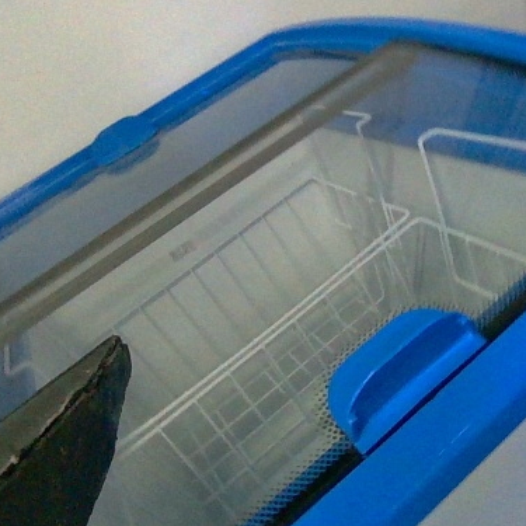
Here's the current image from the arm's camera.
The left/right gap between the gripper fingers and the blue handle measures 3.9 cm to the right.
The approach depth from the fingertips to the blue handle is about 11.3 cm.
